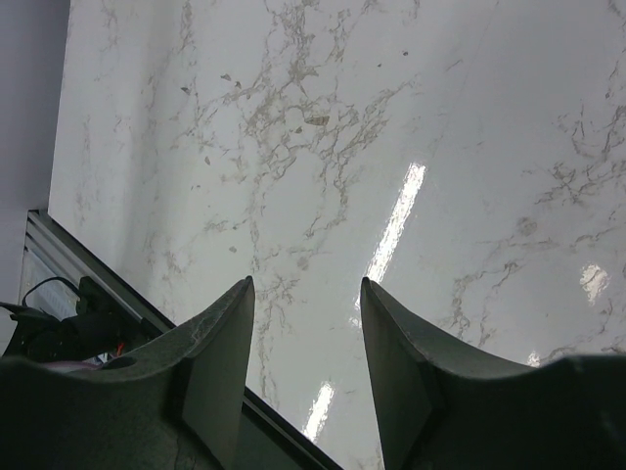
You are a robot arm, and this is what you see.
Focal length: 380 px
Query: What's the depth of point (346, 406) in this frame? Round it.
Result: Estimated at 36 cm.
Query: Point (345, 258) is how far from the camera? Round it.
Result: The camera is 35 cm from point (345, 258).
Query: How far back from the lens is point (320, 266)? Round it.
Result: 36 cm.
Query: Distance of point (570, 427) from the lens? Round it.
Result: 3 cm or so.
